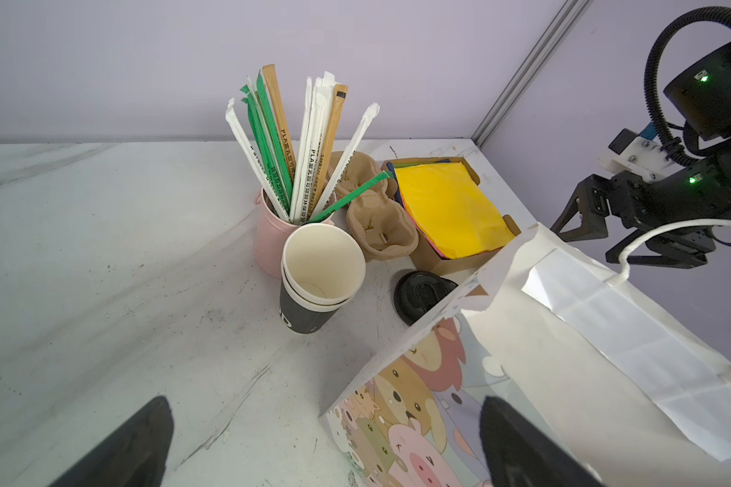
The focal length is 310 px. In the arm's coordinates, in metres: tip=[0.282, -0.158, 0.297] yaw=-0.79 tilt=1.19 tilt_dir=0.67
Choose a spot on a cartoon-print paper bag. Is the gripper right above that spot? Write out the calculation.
Cartoon-print paper bag: pixel (516, 348)
Going straight down, the gripper lands at: (256, 486)
Error right in the image ≈ 0.187 m
Error up in the image ≈ 0.079 m
Image right, in the arm's axes = (cos(yaw), sin(yaw)) = (cos(-0.79), sin(-0.79)) = (0.704, -0.710)
Image up, in the arm's axes = (-sin(yaw), cos(yaw)) = (0.710, 0.704)
Move = error right * image right + error up * image up = 0.187 * (0.704, -0.710) + 0.079 * (0.710, 0.704) = (0.188, -0.077) m
Target = tip + move = (0.282, -0.158) + (0.188, -0.077) = (0.470, -0.235) m
Length of the move = sqrt(0.188^2 + (-0.077)^2) = 0.203 m
Lined up (within 0.02 m)? 0.203 >= 0.02, so no
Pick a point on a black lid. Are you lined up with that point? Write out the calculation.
Black lid: pixel (422, 289)
Going straight down, the gripper lands at: (256, 486)
Error right in the image ≈ 0.205 m
Error up in the image ≈ 0.222 m
Image right, in the arm's axes = (cos(yaw), sin(yaw)) = (cos(-0.79), sin(-0.79)) = (0.704, -0.710)
Image up, in the arm's axes = (-sin(yaw), cos(yaw)) = (0.710, 0.704)
Move = error right * image right + error up * image up = 0.205 * (0.704, -0.710) + 0.222 * (0.710, 0.704) = (0.302, 0.011) m
Target = tip + move = (0.282, -0.158) + (0.302, 0.011) = (0.584, -0.147) m
Length of the move = sqrt(0.302^2 + 0.011^2) = 0.302 m
Lined up (within 0.02 m)? 0.302 >= 0.02, so no
